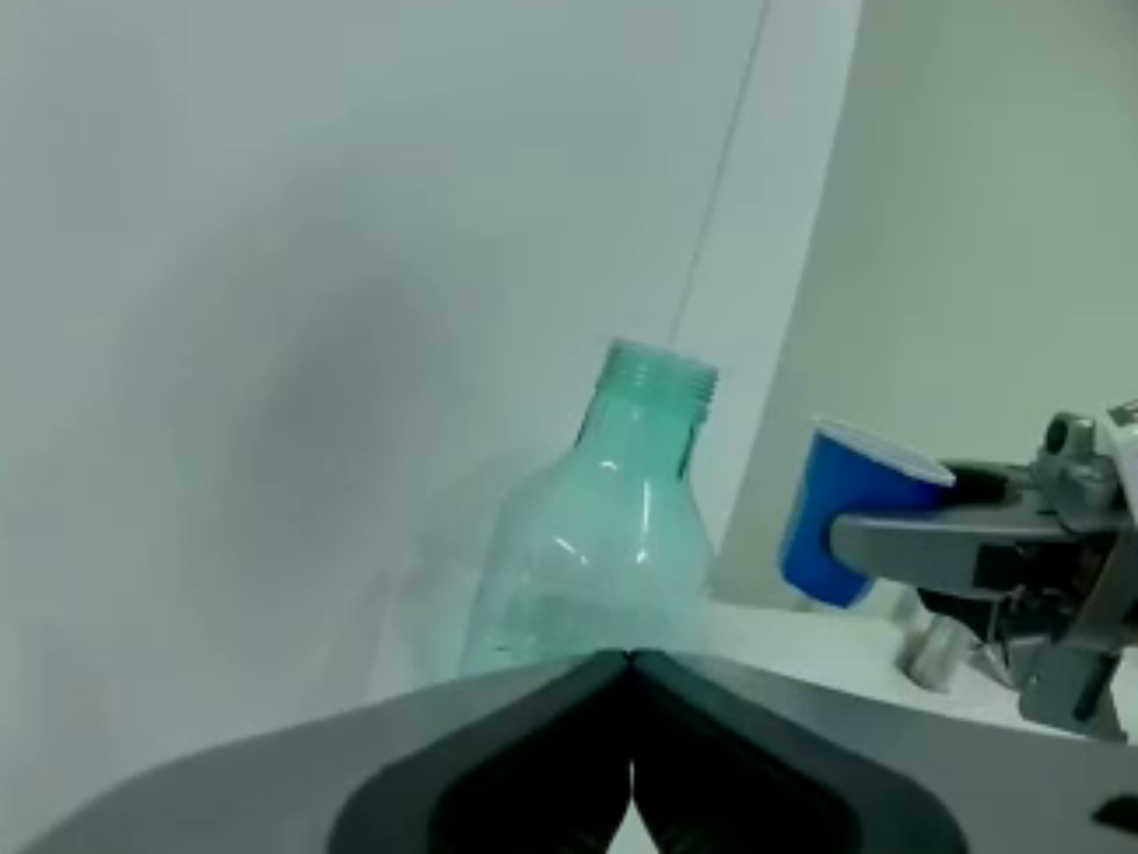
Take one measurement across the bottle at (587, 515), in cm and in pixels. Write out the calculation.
True size ~ 11.2 cm
Opposite edges: (508, 500), (707, 540)
Size in pixels = sqrt((707 - 508)**2 + (540 - 500)**2) = 203 px
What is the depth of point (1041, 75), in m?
0.657
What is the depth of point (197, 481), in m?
0.342
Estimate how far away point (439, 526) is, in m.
0.384
